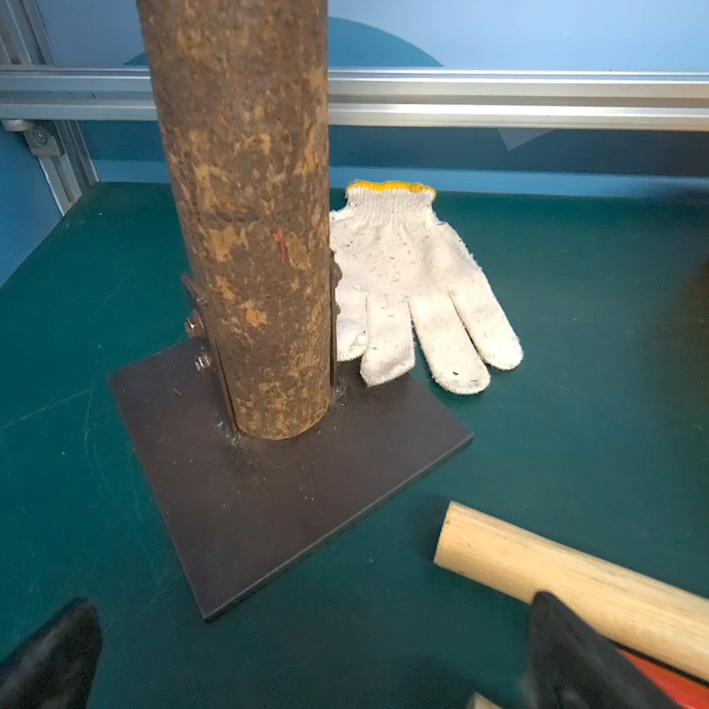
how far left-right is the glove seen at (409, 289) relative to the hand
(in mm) 64 mm to the right.
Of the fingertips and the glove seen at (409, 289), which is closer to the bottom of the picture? The fingertips.
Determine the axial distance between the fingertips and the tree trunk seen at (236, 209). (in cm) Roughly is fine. Approximately 7 cm.
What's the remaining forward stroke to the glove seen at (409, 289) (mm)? Approximately 202 mm.
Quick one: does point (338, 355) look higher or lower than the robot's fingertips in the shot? Higher.
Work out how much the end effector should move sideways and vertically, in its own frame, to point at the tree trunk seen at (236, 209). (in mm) 22 mm to the left / 68 mm up.
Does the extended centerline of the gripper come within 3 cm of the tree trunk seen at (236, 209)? No.
